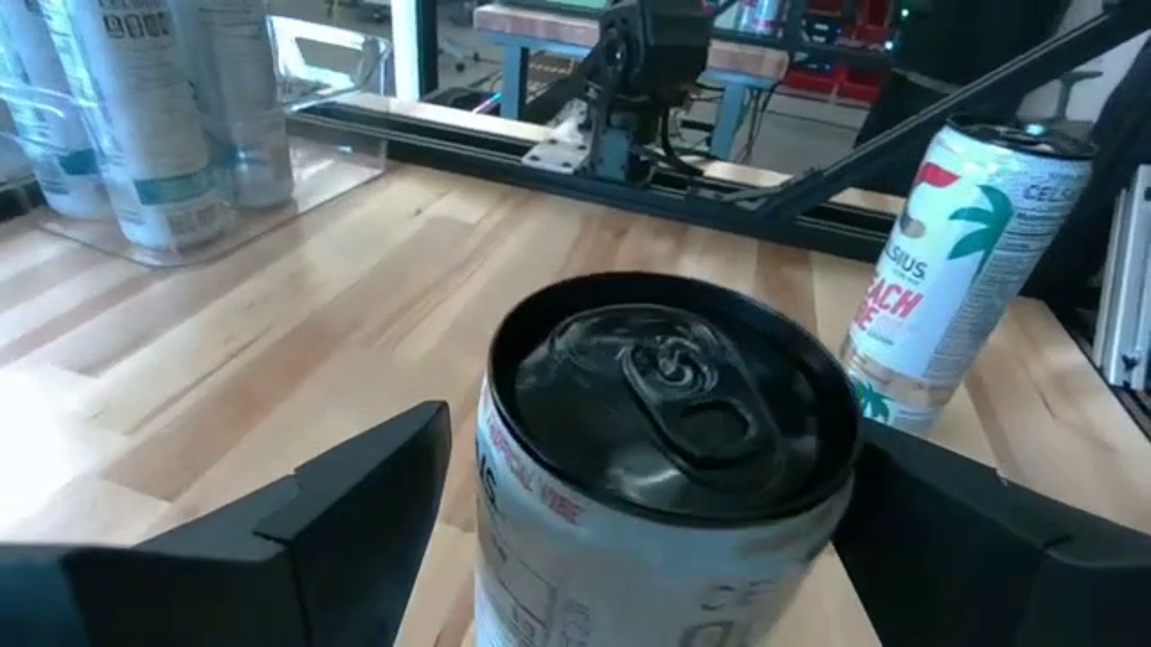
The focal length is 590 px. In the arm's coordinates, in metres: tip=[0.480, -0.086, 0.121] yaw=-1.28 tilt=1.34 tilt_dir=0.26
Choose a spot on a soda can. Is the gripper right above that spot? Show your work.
Soda can: pixel (114, 36)
Where the gripper would land: (633, 430)
Gap right in the image ≈ -0.260 m
Gap up in the image ≈ 0.261 m
Image right, in the arm's axes = (cos(yaw), sin(yaw)) = (cos(-1.28), sin(-1.28)) = (0.287, -0.958)
Image up, in the arm's axes = (-sin(yaw), cos(yaw)) = (0.958, 0.287)
Move = gap right × image right + gap up × image up = -0.260 × (0.287, -0.958) + 0.261 × (0.958, 0.287) = (0.175, 0.324) m
Goal = tip + move = (0.480, -0.086) + (0.175, 0.324) = (0.655, 0.238) m
Distance to move = √(0.175² + 0.324²) = 0.368 m
Lined up (within 0.02 m)? 0.368 ≥ 0.02, so no
